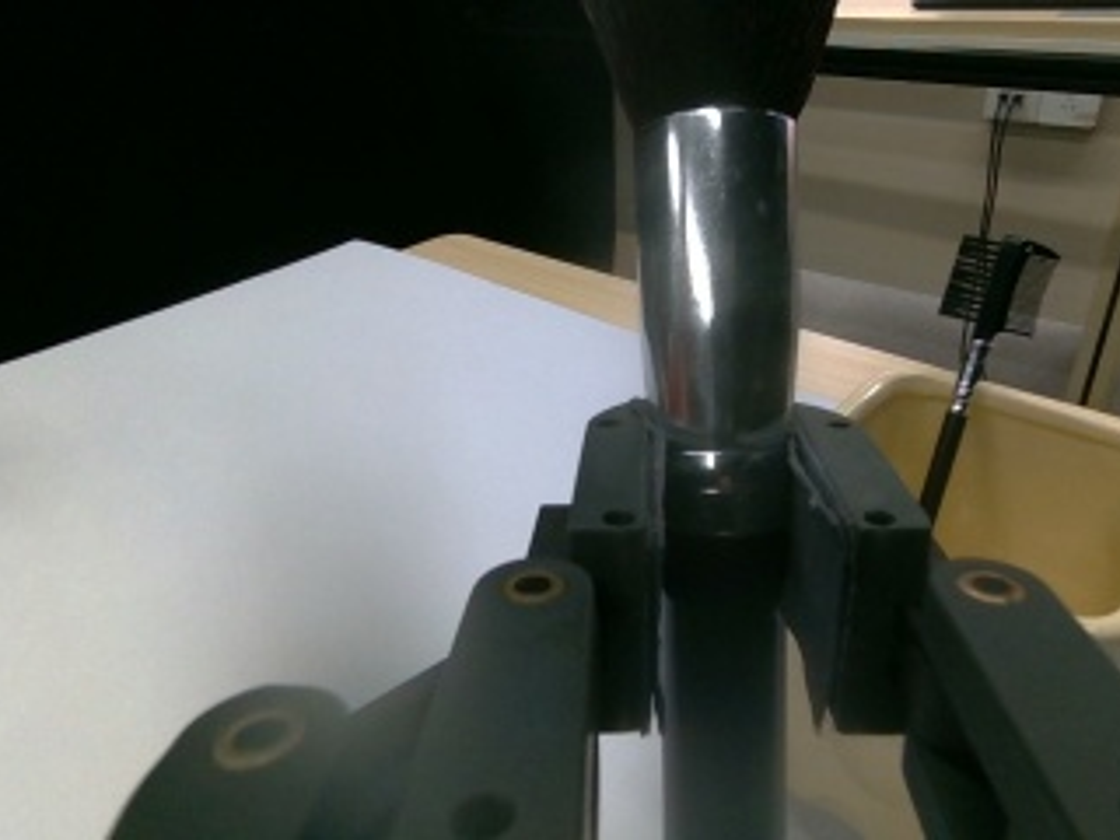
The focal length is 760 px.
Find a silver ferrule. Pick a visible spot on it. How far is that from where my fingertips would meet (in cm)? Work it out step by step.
Where the fingertips would meet: at (713, 462), depth: about 11.2 cm
Silver ferrule: at (712, 166), depth: about 8.0 cm
Ahead = object depth - fingertip depth = 8.0 - 11.2 = -3.2 cm
Right of the fingertips: about -0.3 cm
Down from the fingertips: about -3.3 cm
Total distance = sqrt(ahead^2 + right^2 + down^2) = sqrt((-3.2)^2 + (-0.3)^2 + (-3.3)^2) = 4.6 cm
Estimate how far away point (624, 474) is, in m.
0.082
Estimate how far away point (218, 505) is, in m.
0.357
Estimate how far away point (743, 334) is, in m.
0.081
